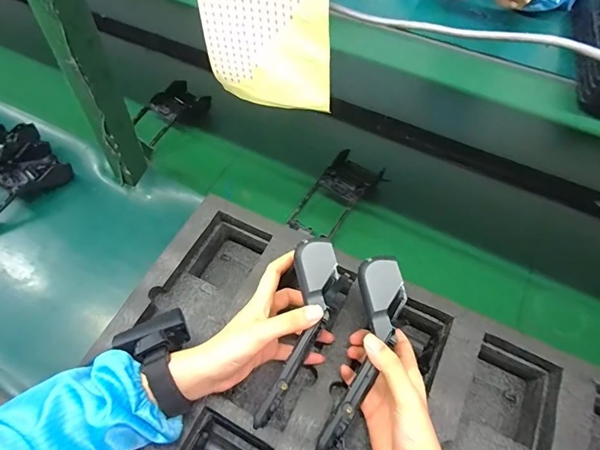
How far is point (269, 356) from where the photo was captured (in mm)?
410

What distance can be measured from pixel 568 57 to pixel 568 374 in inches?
32.02

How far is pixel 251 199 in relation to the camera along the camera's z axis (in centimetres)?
64.2

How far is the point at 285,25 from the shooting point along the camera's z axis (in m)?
0.339

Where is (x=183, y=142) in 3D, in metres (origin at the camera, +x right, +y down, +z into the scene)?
(-0.211, -0.148, 0.706)

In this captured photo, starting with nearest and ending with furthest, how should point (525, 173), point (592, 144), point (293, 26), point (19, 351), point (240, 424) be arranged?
point (293, 26) → point (240, 424) → point (19, 351) → point (525, 173) → point (592, 144)

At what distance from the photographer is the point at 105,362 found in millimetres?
335

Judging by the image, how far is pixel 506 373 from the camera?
47.7 cm

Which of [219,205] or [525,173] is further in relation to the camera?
[525,173]

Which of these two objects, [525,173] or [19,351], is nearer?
[19,351]

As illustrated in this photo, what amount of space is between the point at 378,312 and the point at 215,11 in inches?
11.99

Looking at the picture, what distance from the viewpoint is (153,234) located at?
593 millimetres

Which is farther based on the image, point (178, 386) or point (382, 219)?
point (382, 219)

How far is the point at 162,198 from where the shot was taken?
0.617 m

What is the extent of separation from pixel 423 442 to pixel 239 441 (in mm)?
215

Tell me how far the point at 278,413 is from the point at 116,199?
0.419 meters

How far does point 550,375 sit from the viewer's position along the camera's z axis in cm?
43.5

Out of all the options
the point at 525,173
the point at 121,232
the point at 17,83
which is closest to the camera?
the point at 121,232

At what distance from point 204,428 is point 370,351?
0.685 feet

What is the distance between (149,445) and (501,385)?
399 millimetres

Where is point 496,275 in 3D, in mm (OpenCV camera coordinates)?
(281, 73, 570)

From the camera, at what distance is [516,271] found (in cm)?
56.7

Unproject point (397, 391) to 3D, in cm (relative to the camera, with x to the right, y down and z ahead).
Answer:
(8.0, 13.7, 32.1)
